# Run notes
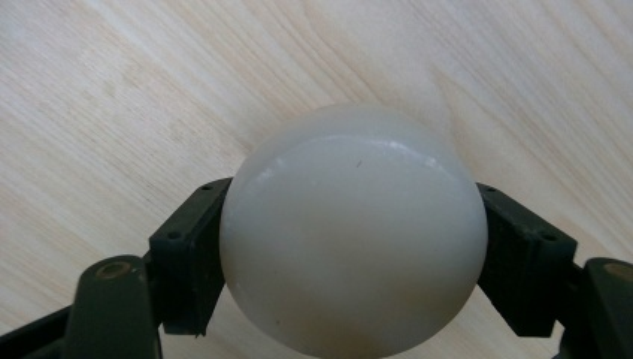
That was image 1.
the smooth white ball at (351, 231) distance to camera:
7 cm
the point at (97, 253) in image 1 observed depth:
14 cm
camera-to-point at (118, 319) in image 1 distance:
5 cm
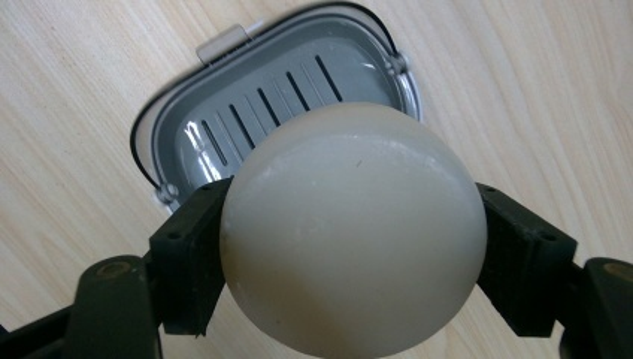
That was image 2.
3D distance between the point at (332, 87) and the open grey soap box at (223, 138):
7 cm
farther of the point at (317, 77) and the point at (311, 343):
the point at (317, 77)
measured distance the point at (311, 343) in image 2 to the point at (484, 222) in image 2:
5 cm
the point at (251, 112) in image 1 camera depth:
13 cm
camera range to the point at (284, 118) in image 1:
13 cm
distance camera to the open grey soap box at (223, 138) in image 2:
18 cm
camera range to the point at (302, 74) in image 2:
18 cm
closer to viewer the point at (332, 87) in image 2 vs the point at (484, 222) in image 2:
the point at (484, 222) in image 2
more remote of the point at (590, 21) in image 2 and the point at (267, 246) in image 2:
the point at (590, 21) in image 2
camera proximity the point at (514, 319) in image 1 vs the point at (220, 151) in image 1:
the point at (514, 319) in image 1
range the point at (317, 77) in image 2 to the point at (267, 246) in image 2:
13 cm
